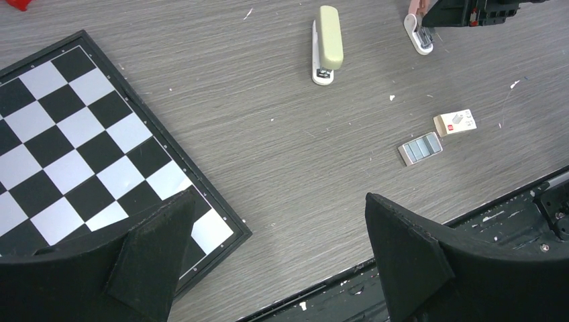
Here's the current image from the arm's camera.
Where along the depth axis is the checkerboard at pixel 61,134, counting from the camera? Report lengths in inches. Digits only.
12.1
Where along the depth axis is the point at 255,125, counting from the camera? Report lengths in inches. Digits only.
14.7
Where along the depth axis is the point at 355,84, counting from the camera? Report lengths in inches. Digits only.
16.4
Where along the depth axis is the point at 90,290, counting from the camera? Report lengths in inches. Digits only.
2.7
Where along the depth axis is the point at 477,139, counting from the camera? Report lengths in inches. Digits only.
17.0
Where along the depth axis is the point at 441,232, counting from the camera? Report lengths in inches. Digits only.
3.5
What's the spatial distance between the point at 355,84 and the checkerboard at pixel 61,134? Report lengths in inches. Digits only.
14.5
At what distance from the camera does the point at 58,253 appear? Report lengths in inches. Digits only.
2.7
